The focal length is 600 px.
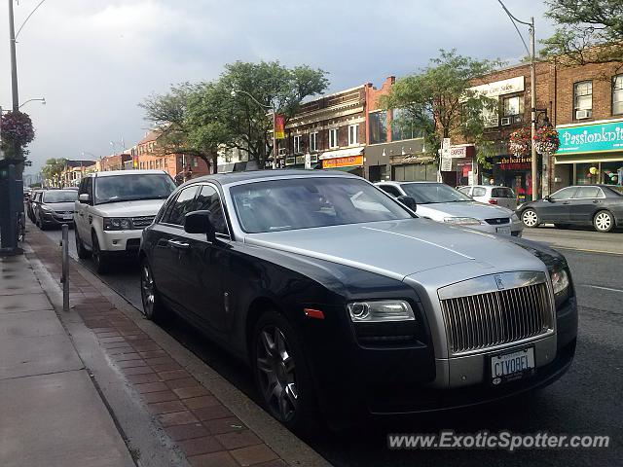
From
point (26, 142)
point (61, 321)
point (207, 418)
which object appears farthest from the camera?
point (26, 142)

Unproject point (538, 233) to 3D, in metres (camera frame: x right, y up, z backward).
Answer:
(6.69, -0.01, -17.69)

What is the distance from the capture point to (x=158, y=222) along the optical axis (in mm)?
6758

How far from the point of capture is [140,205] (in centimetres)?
1051

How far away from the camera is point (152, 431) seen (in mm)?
3713

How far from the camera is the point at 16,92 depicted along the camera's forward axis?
27.5 metres

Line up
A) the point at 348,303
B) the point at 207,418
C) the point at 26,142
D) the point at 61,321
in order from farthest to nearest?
the point at 26,142
the point at 61,321
the point at 207,418
the point at 348,303

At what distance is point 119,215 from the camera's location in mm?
10031

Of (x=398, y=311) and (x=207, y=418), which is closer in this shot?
(x=398, y=311)

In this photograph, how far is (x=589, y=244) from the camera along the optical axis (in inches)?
547

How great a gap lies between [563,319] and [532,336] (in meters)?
0.38

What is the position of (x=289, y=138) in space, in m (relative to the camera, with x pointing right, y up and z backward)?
(-1.93, 8.34, -52.84)

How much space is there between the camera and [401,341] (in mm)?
3219

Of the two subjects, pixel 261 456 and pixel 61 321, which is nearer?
pixel 261 456

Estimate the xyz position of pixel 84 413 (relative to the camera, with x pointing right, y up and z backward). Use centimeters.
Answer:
(-148, -118, -392)

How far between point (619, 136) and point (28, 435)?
27081mm

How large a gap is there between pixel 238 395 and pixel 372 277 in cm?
169

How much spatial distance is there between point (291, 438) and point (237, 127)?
45755mm

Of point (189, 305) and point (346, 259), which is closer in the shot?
point (346, 259)

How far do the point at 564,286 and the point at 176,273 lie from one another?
3.43 m

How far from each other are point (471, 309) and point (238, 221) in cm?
211

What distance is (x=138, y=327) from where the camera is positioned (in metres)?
6.47
